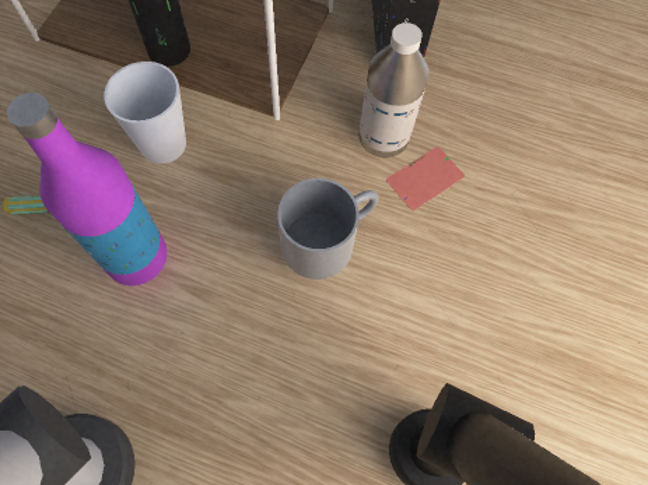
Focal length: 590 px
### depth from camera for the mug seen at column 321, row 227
71.0 cm.

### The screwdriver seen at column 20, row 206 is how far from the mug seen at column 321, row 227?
36.5 cm.

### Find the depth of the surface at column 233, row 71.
78.7 cm.

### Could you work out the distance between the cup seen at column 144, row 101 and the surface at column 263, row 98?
15.5 cm.

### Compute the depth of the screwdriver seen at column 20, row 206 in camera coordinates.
69.0 cm.

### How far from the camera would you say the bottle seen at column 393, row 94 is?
63.0 cm.

